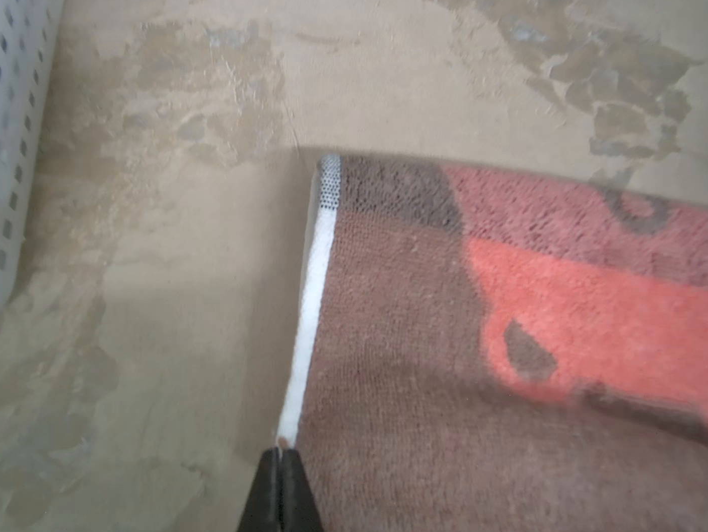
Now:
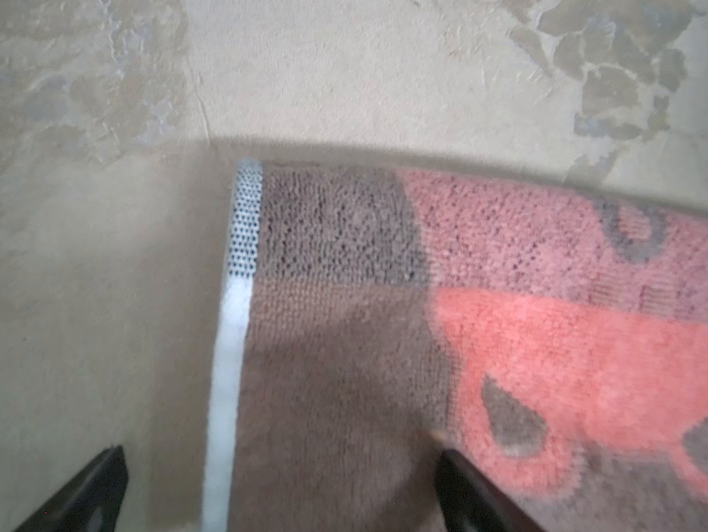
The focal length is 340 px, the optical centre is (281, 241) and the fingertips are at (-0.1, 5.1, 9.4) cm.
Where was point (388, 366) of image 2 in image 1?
[433, 302]
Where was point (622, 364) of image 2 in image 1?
[645, 322]
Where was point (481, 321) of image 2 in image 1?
[512, 277]
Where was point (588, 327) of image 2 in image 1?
[609, 286]
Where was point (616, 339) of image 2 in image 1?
[636, 298]
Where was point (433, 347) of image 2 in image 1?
[472, 293]
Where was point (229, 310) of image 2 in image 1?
[320, 230]
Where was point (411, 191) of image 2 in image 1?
[446, 169]
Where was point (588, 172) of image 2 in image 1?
[607, 183]
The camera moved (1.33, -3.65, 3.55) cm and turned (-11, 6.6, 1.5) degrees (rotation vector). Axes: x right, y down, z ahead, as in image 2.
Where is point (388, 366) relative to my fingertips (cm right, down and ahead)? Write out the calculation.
Same point in image 1: (433, 302)
Lens distortion: small
Without the rotation = (433, 302) rotated by (11, -6.6, -1.5) degrees = (387, 232)
Disparity in y = 232 - 366 = -134 px
Pixels from centre = 232 - 241 = -9 px
Depth = (focal length * move down - pixels from centre * move ahead) / disparity = (340 * (-3.65) - (-9) * 3.55) / (-134) = (-1241 - (-31.95)) / (-134) = -1209.05 / (-134) = 9.0 cm
Right of the camera: about 2.8 cm
Down from the camera: about 3.1 cm
Offset = (right, down, depth) - fingertips = (2.8, 3.1, 9.0) - (-0.1, 5.1, 9.4) = (2.9, -2.0, -0.4) cm
Between the fingers? no
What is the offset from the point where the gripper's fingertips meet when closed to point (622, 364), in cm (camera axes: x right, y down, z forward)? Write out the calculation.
Same point in image 1: (645, 322)
Lens distortion: small
Without the rotation = (645, 322) rotated by (11, -6.6, -1.5) degrees = (564, 243)
Disparity in y = 243 - 364 = -121 px
Pixels from centre = 243 - 241 = 2 px
Depth = (focal length * move down - pixels from centre * move ahead) / disparity = (340 * (-3.65) - 2 * 3.55) / (-121) = (-1241 - 7.1) / (-121) = -1248.1 / (-121) = 10.3 cm
Right of the camera: about 10.4 cm
Down from the camera: about 3.5 cm
Offset = (right, down, depth) - fingertips = (10.4, 3.5, 10.3) - (-0.1, 5.1, 9.4) = (10.5, -1.6, 0.9) cm
Between the fingers? no
